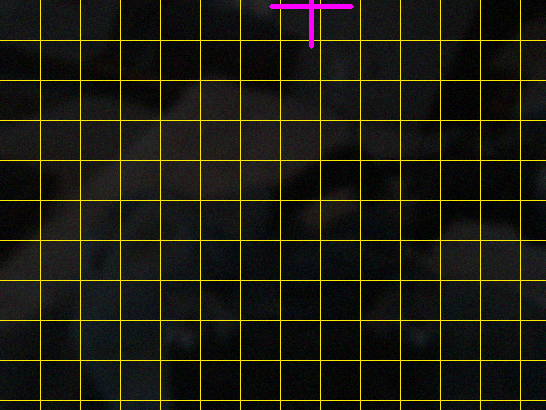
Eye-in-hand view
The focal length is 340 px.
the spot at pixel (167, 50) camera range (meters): 2.71
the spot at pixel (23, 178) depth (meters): 0.41
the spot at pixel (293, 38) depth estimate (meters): 2.70
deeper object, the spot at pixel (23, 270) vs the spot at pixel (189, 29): spot at pixel (189, 29)
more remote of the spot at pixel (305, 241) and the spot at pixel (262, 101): spot at pixel (262, 101)
